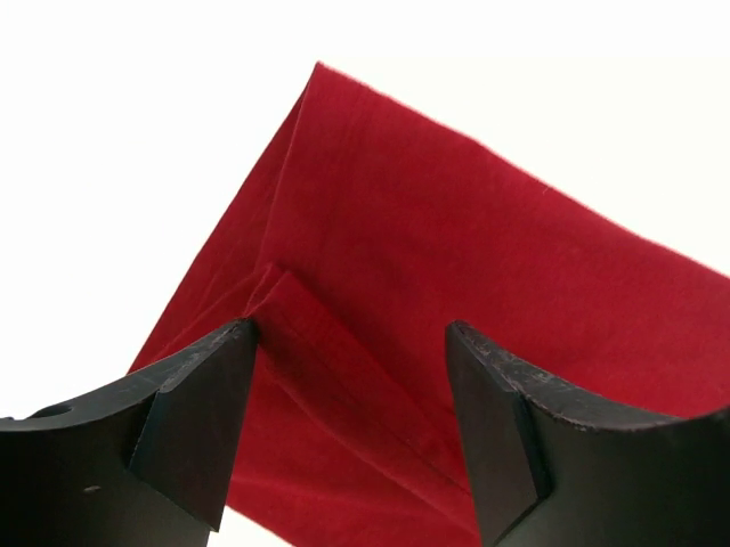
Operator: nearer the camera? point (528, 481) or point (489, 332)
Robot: Point (528, 481).
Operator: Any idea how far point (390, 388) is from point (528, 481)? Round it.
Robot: Approximately 0.10 meters.
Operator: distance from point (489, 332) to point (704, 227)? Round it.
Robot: Approximately 0.10 meters.
